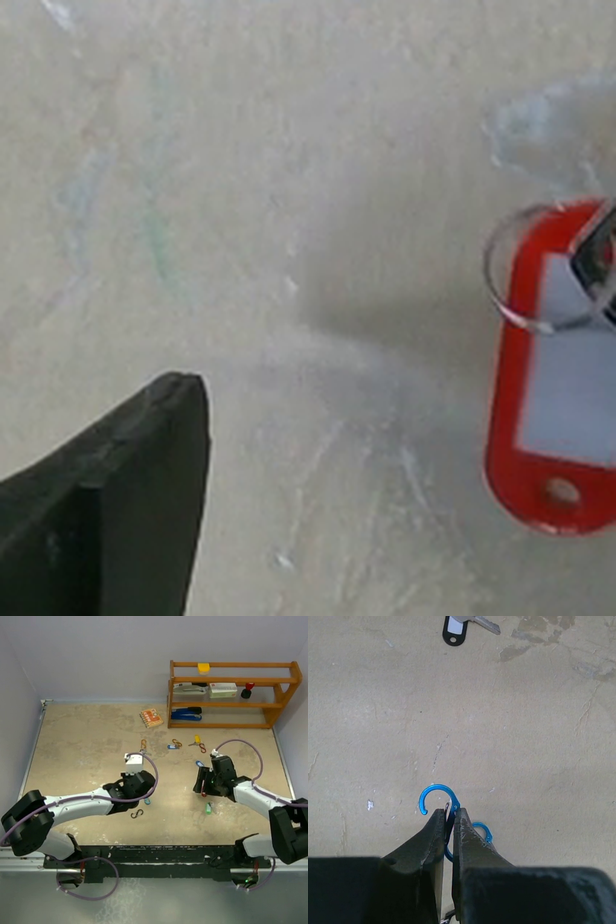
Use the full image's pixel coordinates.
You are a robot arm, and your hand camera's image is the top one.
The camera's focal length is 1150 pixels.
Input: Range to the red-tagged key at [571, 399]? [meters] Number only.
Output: 0.153
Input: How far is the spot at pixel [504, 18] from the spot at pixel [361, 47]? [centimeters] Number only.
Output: 2.0
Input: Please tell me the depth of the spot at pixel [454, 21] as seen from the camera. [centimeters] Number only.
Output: 14.2
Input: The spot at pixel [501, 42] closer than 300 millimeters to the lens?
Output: Yes
